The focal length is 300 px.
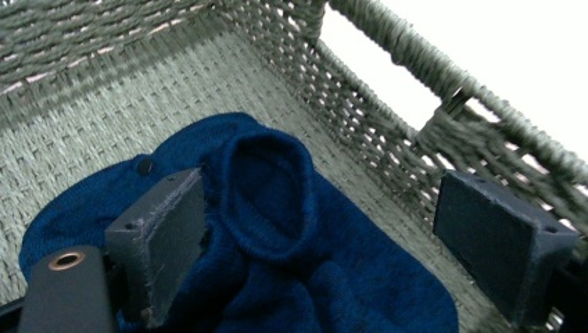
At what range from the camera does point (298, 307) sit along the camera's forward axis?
0.514 feet

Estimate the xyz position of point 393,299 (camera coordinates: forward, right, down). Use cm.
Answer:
(16.6, 5.5, 7.3)

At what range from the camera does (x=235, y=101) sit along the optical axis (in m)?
0.242

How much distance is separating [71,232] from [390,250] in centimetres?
18.7

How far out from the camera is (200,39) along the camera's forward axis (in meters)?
0.269

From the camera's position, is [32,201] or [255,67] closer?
[32,201]

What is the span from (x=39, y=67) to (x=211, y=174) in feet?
0.601

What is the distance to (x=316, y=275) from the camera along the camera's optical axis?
6.49 inches

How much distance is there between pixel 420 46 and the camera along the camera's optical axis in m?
0.120

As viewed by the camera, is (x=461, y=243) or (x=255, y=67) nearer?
(x=461, y=243)

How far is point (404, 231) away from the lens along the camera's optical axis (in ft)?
0.662

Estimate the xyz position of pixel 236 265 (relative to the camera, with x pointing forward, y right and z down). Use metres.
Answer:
(0.158, -0.030, 0.052)

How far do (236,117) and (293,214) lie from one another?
77mm

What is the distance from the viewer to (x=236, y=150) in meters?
0.179

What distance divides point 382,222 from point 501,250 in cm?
13.4

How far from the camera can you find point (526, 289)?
66 millimetres

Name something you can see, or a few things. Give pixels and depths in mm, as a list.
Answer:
- folded blue knit sweater (278,208): 181 mm

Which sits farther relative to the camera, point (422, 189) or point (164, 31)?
point (164, 31)
